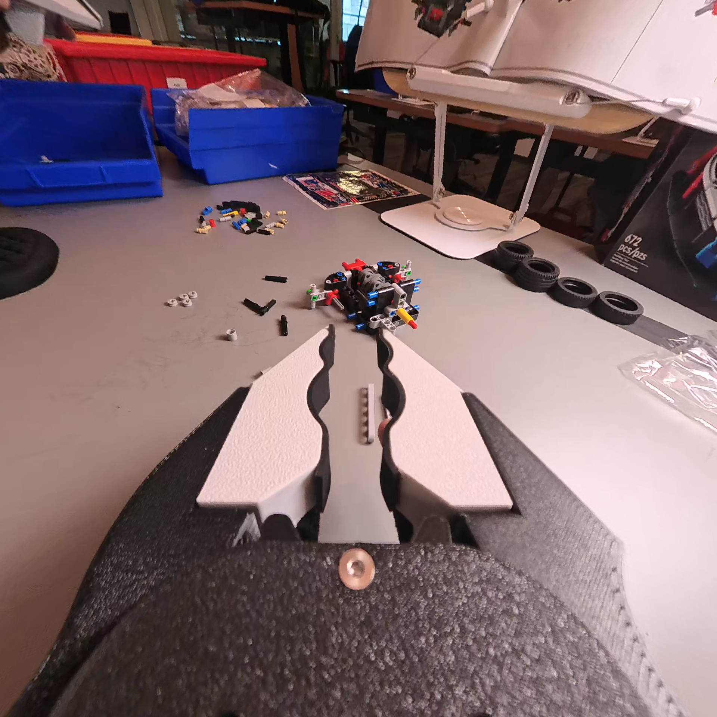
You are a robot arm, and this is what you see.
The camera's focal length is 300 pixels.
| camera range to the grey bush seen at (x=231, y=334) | 25.1 cm |
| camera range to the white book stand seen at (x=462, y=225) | 44.5 cm |
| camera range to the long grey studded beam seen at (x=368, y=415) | 20.8 cm |
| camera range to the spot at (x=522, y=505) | 6.3 cm |
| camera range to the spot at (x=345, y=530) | 16.1 cm |
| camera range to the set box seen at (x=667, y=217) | 33.7 cm |
